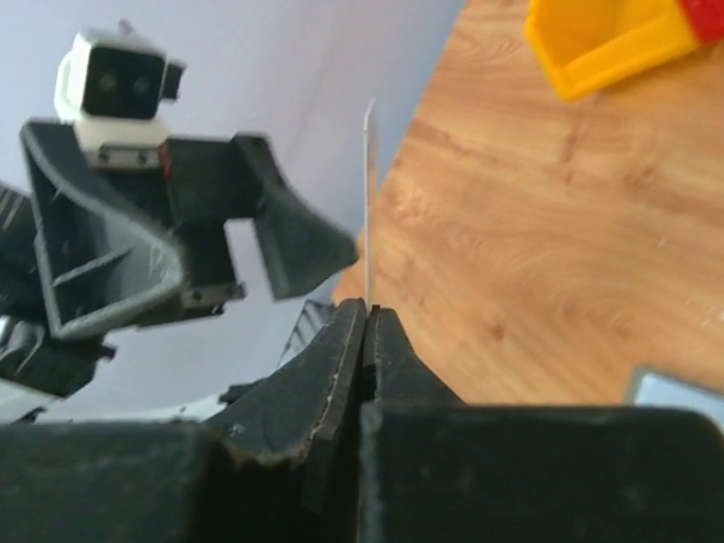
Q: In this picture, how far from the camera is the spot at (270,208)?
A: 32.6 cm or so.
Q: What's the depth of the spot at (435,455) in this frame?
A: Estimated at 3.3 cm.
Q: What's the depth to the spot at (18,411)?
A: Maybe 45.6 cm.
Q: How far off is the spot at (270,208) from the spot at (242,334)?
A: Best guess: 59.1 cm.
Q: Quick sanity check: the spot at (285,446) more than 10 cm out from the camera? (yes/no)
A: No.
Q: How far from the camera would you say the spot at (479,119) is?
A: It's 63.5 cm away.
